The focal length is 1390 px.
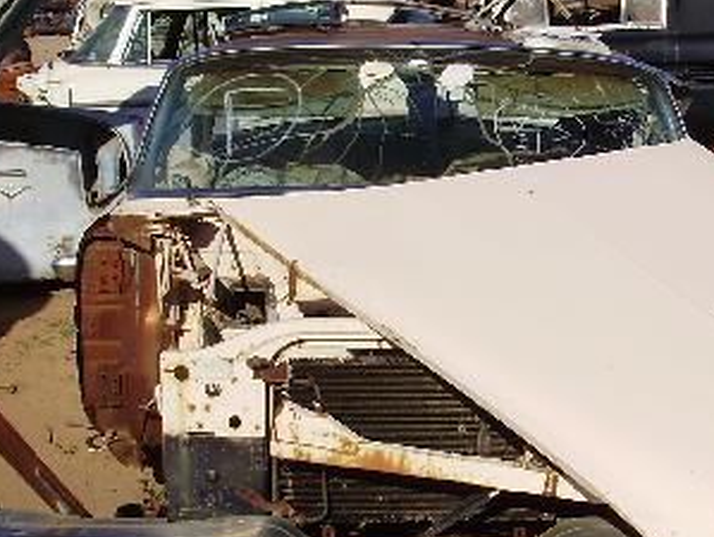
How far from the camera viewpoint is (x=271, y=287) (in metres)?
3.86

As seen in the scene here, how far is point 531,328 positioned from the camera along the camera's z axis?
3.31m

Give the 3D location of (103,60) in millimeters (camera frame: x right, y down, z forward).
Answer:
(-1856, -1524, 10439)

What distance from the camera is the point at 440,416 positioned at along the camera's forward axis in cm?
351

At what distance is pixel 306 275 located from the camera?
11.2 ft

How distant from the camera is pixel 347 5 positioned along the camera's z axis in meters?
9.91

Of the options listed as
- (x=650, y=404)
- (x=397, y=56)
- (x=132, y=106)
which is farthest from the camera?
(x=132, y=106)

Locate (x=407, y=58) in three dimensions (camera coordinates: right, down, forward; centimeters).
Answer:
(16, -67, 449)

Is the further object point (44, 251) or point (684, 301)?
point (44, 251)

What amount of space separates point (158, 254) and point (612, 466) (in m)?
1.51

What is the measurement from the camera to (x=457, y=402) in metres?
3.50

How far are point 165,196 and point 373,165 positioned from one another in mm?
658

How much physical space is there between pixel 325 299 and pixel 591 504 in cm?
87

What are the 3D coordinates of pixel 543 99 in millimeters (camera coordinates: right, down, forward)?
(611, -555, 4547)

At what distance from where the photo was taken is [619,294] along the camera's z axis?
137 inches

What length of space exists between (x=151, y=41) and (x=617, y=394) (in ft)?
25.7

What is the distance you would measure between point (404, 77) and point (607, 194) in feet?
2.82

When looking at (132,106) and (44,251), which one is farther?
(132,106)

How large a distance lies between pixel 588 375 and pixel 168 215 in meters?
1.29

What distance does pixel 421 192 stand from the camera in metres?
3.93

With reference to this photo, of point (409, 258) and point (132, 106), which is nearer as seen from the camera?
point (409, 258)

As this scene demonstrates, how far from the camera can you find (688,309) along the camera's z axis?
346 centimetres

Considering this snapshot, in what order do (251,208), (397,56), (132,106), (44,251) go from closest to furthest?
(251,208) < (397,56) < (44,251) < (132,106)
